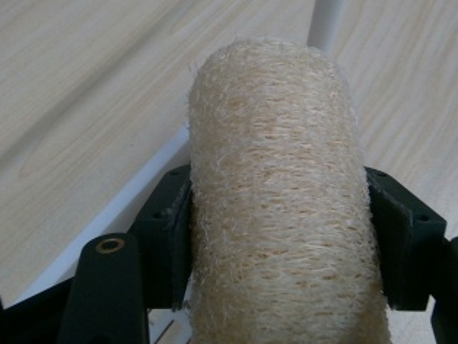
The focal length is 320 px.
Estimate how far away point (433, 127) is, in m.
0.15
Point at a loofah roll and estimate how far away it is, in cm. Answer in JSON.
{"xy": [280, 206], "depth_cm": 5.7}
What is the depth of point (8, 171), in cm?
14.0
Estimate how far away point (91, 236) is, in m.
0.11
